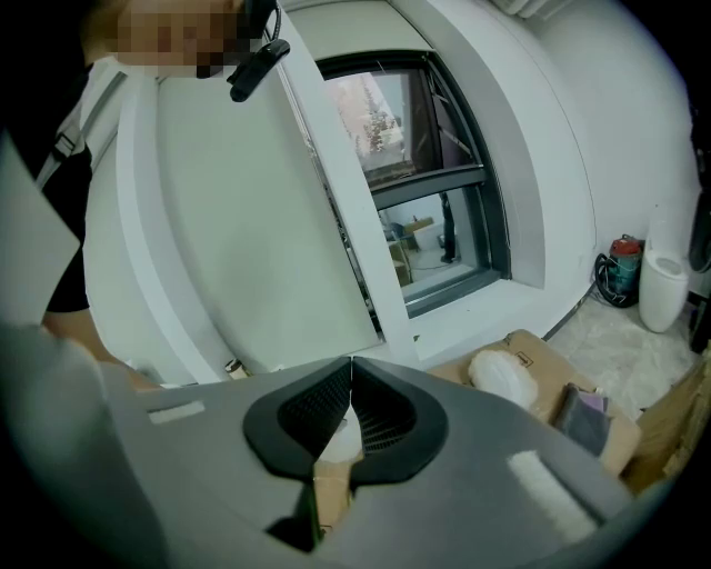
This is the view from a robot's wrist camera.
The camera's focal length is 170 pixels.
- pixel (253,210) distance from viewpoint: 22.7 in.
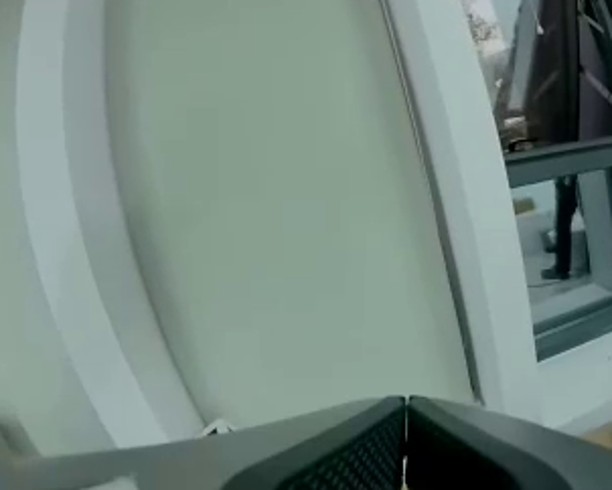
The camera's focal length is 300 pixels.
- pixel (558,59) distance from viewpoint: 33.5 in.
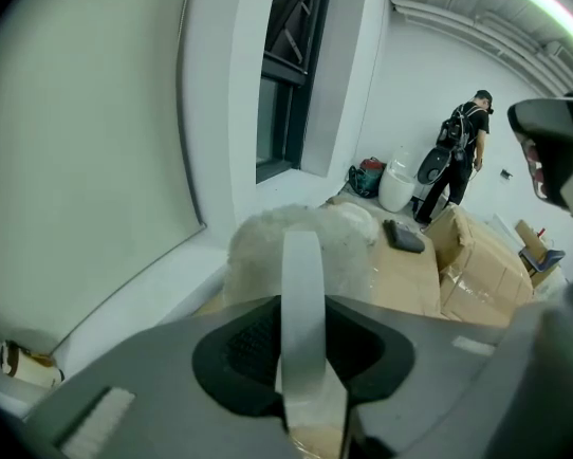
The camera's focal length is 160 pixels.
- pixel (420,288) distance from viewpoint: 13.5 in.
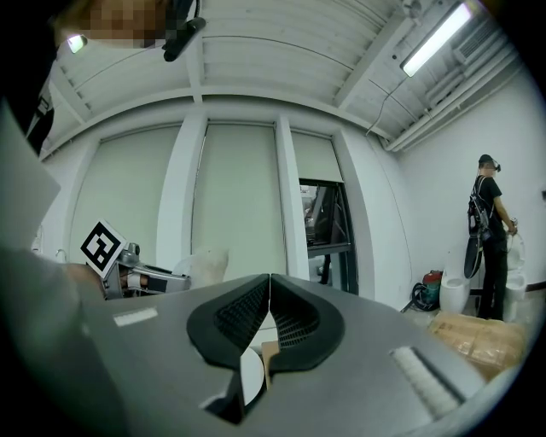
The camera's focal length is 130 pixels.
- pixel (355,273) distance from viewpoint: 49.3 in.
